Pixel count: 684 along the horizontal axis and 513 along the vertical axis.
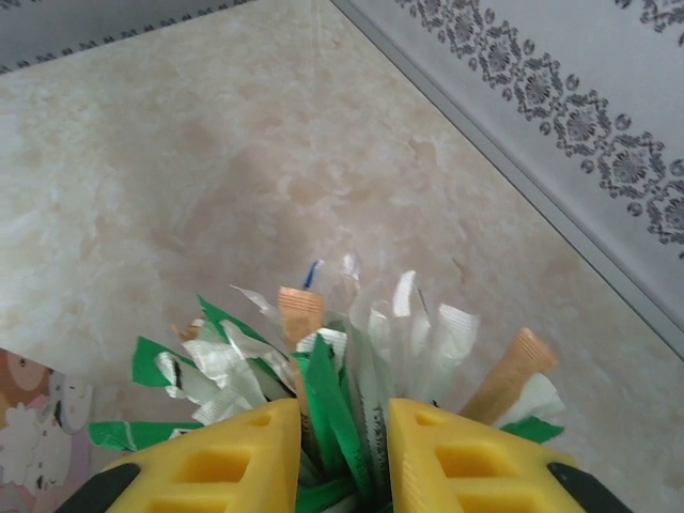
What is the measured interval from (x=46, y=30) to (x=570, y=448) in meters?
0.781

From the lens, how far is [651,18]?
315 millimetres

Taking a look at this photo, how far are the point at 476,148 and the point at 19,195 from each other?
49.3 centimetres

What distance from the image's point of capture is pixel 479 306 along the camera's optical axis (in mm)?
383

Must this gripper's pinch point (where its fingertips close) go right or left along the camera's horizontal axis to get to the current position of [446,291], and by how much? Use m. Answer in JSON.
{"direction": "right", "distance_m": 0.096}

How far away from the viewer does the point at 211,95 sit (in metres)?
0.511

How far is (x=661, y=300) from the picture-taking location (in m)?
0.401

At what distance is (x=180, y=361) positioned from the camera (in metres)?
0.133

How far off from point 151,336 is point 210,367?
0.259 m

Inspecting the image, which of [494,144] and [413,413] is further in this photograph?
[494,144]

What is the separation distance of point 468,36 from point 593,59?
0.506 feet

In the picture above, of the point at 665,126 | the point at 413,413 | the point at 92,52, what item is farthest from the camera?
the point at 92,52

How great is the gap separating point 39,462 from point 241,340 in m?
0.223

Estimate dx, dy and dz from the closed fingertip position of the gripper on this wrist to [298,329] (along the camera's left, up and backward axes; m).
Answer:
(0.014, 0.014, -0.036)

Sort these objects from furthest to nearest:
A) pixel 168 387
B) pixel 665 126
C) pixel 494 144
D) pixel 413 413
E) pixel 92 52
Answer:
pixel 92 52 > pixel 494 144 > pixel 665 126 > pixel 168 387 > pixel 413 413

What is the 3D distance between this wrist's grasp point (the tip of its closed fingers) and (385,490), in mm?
20

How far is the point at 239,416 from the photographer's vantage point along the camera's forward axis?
8.1cm

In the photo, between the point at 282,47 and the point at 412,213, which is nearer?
the point at 412,213

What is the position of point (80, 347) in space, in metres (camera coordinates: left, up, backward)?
(0.222, -0.074, -0.354)

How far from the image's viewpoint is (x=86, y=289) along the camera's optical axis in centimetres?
38.1

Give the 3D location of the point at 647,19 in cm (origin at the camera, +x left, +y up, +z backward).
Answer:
(-23.2, 18.4, -31.7)

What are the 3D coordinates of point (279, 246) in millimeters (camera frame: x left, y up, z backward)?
(61, 14, -408)

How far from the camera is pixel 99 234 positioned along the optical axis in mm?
410

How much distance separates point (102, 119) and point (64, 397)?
33.5cm

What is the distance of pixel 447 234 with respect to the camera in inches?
16.54

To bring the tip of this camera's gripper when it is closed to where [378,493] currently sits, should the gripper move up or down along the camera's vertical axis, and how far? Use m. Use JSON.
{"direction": "down", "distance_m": 0.019}

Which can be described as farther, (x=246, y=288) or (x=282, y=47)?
(x=282, y=47)
